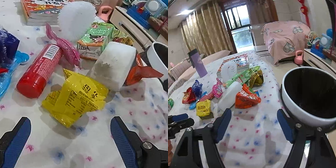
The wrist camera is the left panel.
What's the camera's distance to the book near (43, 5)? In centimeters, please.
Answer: About 27.4 centimeters.
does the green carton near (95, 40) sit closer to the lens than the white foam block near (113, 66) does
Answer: No.
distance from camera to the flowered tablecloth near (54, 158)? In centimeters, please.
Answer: About 12.3 centimeters.
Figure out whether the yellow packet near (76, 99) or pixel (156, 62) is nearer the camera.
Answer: The yellow packet near (76, 99).
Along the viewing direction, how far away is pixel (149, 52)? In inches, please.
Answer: About 12.0 inches.
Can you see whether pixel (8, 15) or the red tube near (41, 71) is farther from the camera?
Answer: Pixel (8, 15).
